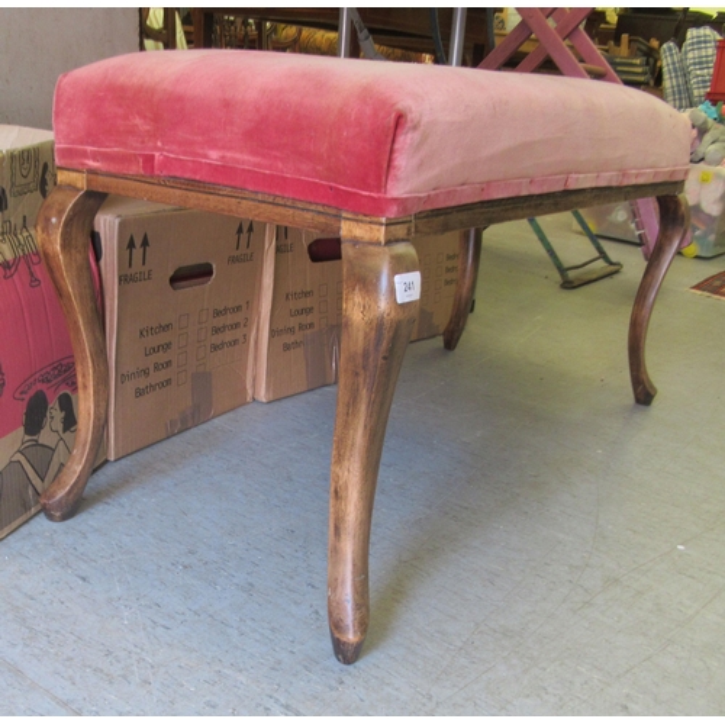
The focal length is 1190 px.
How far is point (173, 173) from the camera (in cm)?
147.9
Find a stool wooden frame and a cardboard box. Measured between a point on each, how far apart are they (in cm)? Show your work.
Stool wooden frame: pixel (360, 329), depth ≈ 133.7 cm
Cardboard box: pixel (177, 316), depth ≈ 198.1 cm
Difference across the image ≈ 30.7 cm
Depth difference = 198.1 - 133.7 = 64.4 cm
Distance = sqrt(difference across the image^2 + depth difference^2) = sqrt(30.7^2 + 64.4^2) = 71.3 cm
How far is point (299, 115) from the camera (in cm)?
133.9
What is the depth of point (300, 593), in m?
1.598
